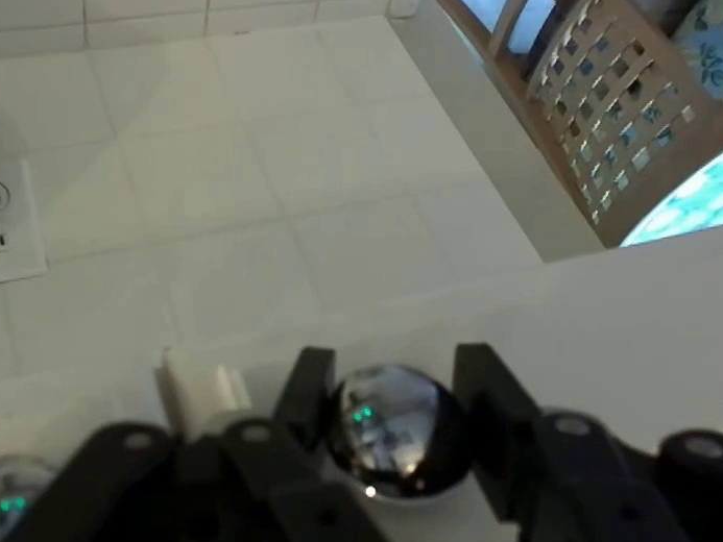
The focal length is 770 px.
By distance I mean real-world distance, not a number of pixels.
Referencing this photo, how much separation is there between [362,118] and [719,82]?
1198 mm

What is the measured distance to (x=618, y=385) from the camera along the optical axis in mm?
202

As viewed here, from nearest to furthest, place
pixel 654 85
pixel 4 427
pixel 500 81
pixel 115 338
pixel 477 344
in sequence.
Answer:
pixel 4 427, pixel 477 344, pixel 115 338, pixel 654 85, pixel 500 81

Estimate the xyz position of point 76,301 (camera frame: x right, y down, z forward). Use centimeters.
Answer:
(-19.4, 2.1, 50.2)

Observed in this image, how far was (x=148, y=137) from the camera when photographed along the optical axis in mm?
604

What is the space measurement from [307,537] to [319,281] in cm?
47.5

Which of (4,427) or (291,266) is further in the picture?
(291,266)

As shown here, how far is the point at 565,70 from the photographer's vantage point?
1.58 metres

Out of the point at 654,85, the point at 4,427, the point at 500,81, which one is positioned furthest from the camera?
the point at 500,81

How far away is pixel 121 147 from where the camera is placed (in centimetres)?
59.1

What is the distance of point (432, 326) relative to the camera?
194 millimetres

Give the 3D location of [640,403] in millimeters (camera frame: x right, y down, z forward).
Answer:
(68, 33, 200)

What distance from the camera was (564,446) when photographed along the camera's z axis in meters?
0.13

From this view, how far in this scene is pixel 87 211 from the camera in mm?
547

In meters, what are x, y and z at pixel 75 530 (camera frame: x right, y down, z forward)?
(-0.037, 0.034, 0.095)

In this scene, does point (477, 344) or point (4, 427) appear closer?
point (4, 427)

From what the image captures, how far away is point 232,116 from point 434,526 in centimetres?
52.9

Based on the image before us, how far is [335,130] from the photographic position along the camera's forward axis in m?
0.66

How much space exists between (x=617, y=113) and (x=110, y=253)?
45.93 inches

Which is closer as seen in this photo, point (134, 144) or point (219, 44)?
point (134, 144)

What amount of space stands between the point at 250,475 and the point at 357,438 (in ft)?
0.16

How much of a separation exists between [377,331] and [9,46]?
550 millimetres

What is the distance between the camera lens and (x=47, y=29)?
61.0cm
